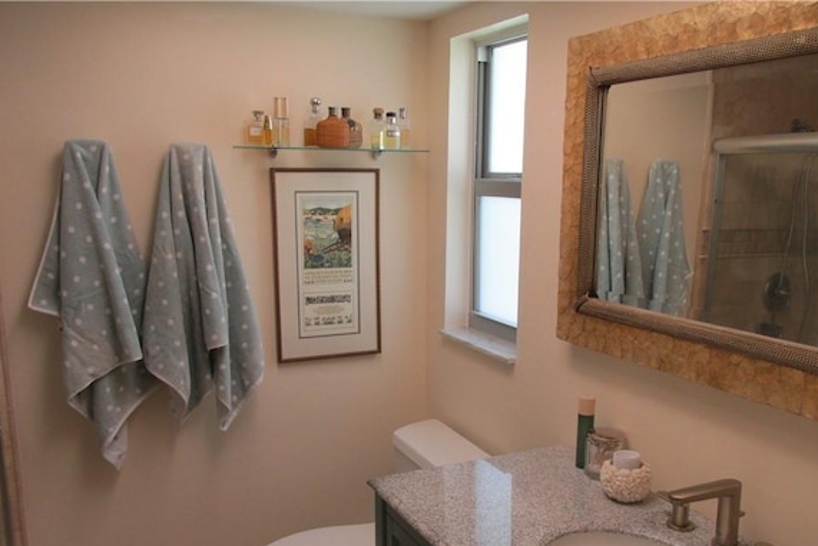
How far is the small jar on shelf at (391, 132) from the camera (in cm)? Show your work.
Edge pixels: (392, 111), (392, 149)
Physical size ≈ 13.3 cm
Apparent size = 149 − 111 = 38 px
Focal length ≈ 730 px
Distance from the camera = focal length × physical size ÷ apparent size = 730 × 13.3 ÷ 38 = 255.5 cm
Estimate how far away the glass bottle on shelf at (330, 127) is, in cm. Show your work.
Edge pixels: (332, 106), (332, 148)
Physical size ≈ 13.7 cm
Apparent size = 148 − 106 = 42 px
Distance from the camera = focal length × physical size ÷ apparent size = 730 × 13.7 ÷ 42 = 238.1 cm
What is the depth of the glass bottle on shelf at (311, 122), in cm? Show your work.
Edge pixels: (317, 97), (307, 146)
Physical size ≈ 16.6 cm
Apparent size = √((317 − 307)² + (146 − 97)²) = 50 px
Distance from the camera = focal length × physical size ÷ apparent size = 730 × 16.6 ÷ 50 = 242.4 cm
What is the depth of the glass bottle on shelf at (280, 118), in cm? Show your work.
Edge pixels: (279, 96), (281, 147)
Physical size ≈ 16.4 cm
Apparent size = √((281 − 279)² + (147 − 96)²) = 51 px
Distance from the camera = focal length × physical size ÷ apparent size = 730 × 16.4 ÷ 51 = 234.7 cm
